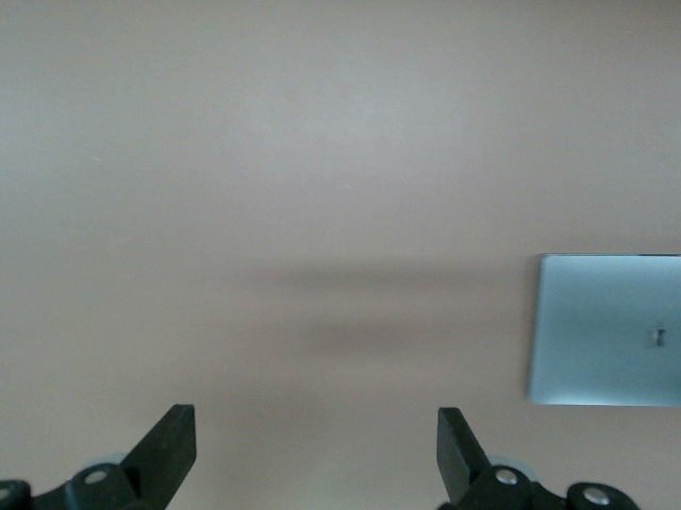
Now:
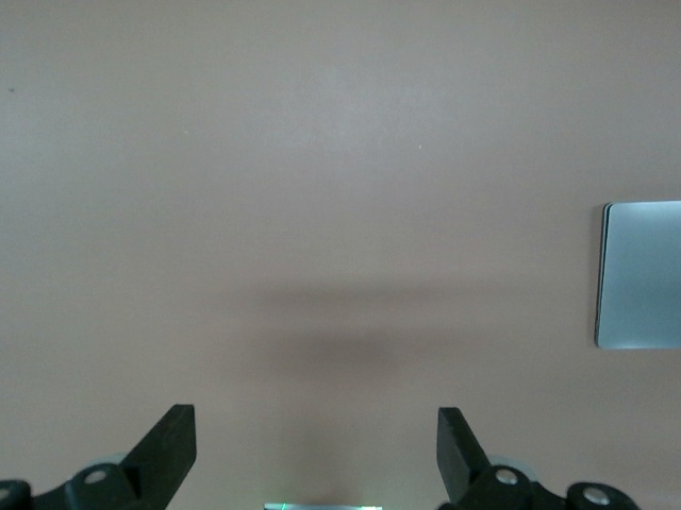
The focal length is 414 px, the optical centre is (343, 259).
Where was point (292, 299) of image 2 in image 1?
[211, 341]
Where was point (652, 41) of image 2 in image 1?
[591, 90]
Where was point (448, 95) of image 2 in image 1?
[379, 134]
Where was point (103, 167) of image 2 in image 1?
[8, 193]
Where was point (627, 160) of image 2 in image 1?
[564, 211]
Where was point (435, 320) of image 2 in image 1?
[362, 369]
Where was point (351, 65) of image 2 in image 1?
[276, 98]
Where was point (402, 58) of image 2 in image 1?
[331, 93]
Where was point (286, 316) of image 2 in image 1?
[206, 358]
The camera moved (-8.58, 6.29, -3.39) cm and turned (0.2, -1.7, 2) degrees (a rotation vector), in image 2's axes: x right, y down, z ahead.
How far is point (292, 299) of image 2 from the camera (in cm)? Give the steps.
In image 1: (211, 341)
Lens distortion: small
Corrected for the turn = (211, 341) rotated by (-0.2, 1.7, -2) degrees = (227, 346)
Parallax in x = 227 - 292 = -65 px
Pixels from centre = 227 - 343 = -116 px
Depth = (focal length * move right - pixels from centre * move ahead) / parallax = (414 * (-8.58) - (-116) * (-3.39)) / (-65) = (-3552.12 - 393.24) / (-65) = -3945.36 / (-65) = 60.7 cm
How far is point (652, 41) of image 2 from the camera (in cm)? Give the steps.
In image 1: (591, 90)
Lens distortion: small
Corrected for the turn = (591, 90) rotated by (-0.2, 1.7, -2) degrees = (601, 80)
Parallax in x = 601 - 652 = -51 px
Pixels from centre = 601 - 343 = 258 px
Depth = (focal length * move right - pixels from centre * move ahead) / parallax = (414 * (-8.58) - 258 * (-3.39)) / (-51) = (-3552.12 - (-874.62)) / (-51) = -2677.5 / (-51) = 52.5 cm
